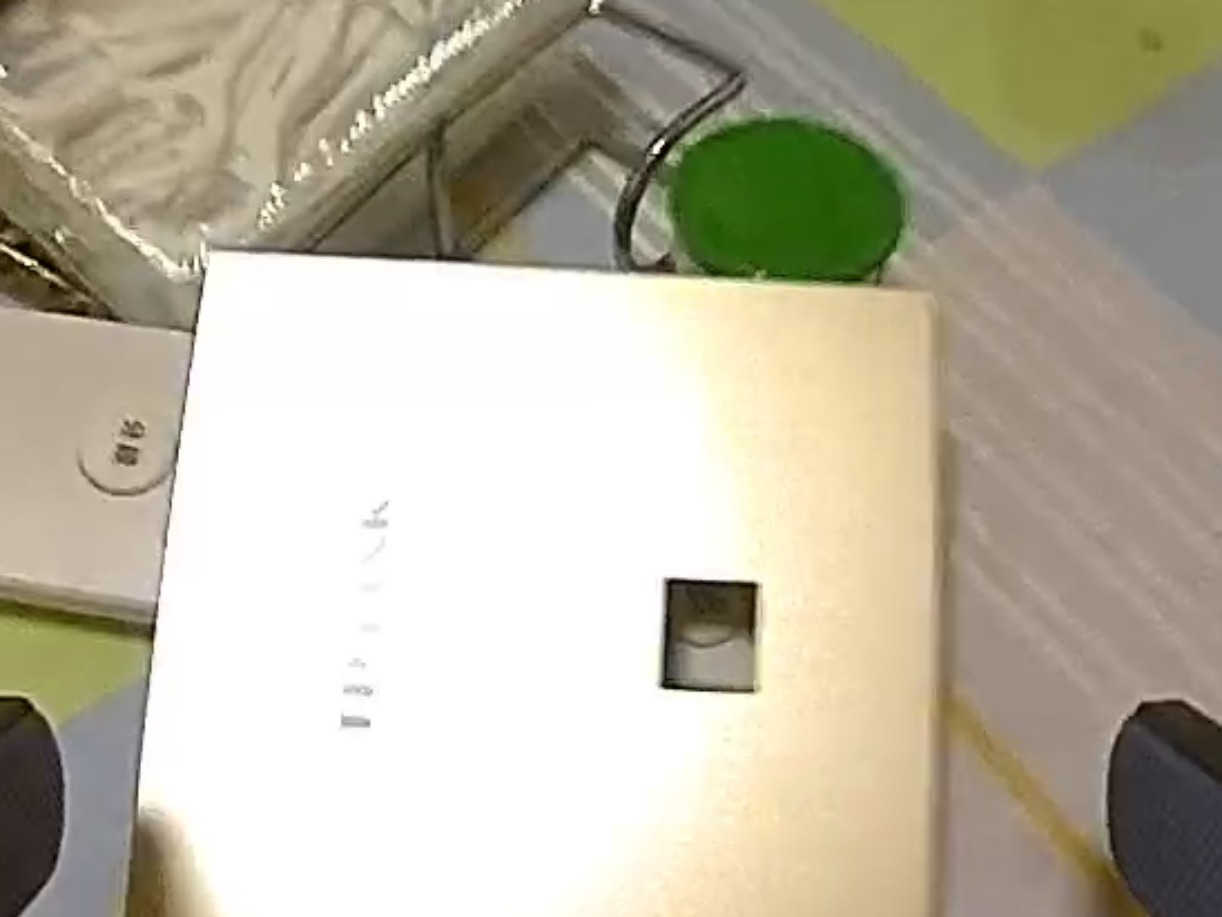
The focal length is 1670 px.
Operator: Select right or left: which way should the green cap @ column 797, row 199 move to be centred horizontally in this photo?
A) left B) right
Robot: A
Operator: Would a 7 cm gap between the fingers be too small for the green cap @ column 797, row 199?
A) No B) Yes
Robot: A
